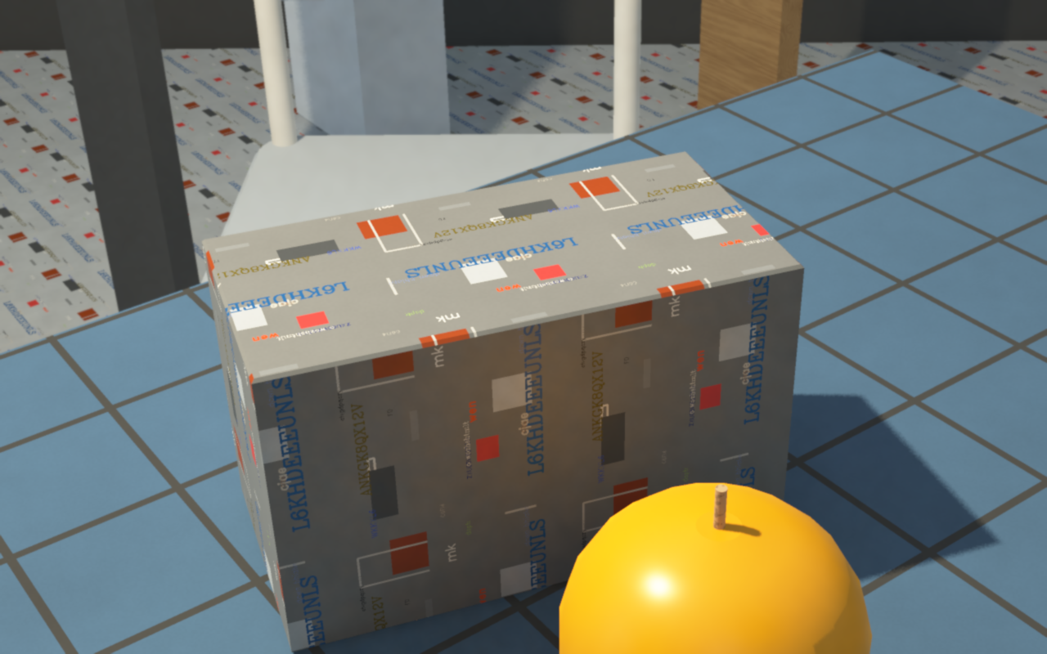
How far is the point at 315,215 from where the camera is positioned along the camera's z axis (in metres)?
1.52

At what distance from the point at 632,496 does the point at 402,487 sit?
0.06m

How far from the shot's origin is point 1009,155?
0.60 metres

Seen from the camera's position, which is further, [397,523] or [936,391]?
[936,391]

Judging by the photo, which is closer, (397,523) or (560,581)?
(397,523)

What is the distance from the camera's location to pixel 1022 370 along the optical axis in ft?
1.54

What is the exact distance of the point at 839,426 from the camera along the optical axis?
1.470ft

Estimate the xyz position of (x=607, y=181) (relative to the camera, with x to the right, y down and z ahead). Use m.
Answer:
(0.023, -0.039, 0.405)

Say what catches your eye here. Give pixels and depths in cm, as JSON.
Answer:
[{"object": "box", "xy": [494, 382], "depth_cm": 35.1}]

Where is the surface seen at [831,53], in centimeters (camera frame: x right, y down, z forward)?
(62.1, -55.2, 301.6)

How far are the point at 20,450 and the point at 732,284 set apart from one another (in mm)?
225

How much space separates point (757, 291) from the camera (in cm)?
36.4

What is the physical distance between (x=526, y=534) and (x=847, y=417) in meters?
0.12

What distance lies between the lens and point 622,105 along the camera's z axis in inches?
63.57

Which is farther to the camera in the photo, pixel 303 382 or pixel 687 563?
pixel 303 382

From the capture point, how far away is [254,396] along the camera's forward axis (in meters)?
0.33

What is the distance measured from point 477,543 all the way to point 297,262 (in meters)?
0.08

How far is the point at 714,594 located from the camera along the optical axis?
0.991 feet
